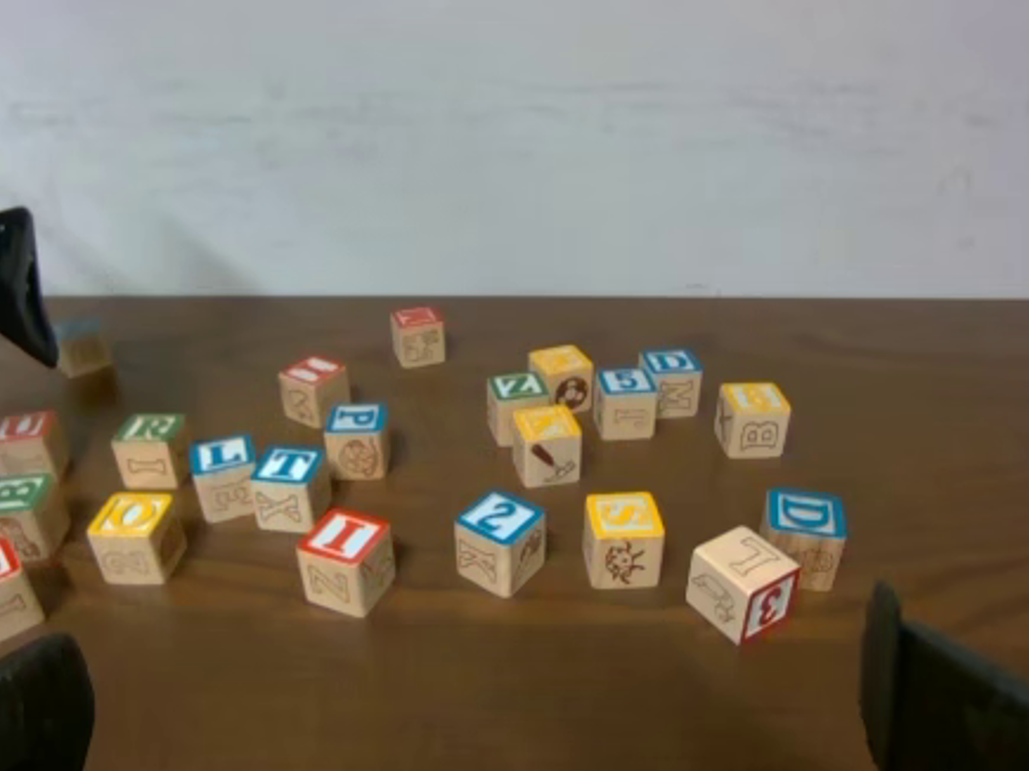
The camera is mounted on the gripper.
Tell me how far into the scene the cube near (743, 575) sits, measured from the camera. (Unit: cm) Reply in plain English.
The distance from the camera to the cube near (743, 575) is 29.6 centimetres.
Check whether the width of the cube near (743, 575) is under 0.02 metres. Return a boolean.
False
